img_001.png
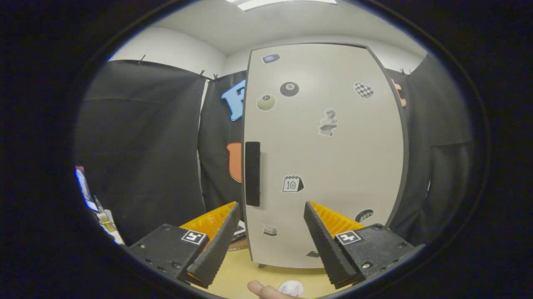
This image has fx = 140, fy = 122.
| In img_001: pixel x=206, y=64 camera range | 138.9 cm |
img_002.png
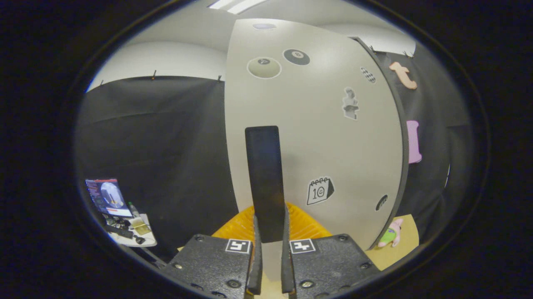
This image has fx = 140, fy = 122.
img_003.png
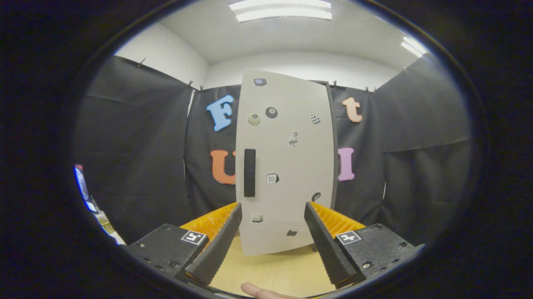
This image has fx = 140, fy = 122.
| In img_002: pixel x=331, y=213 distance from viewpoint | 16.6 cm |
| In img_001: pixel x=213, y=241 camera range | 6.8 cm |
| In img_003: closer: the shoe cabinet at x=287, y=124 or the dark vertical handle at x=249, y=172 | The dark vertical handle |
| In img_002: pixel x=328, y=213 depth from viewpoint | 16.6 cm |
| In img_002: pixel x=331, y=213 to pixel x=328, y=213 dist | 0.6 cm |
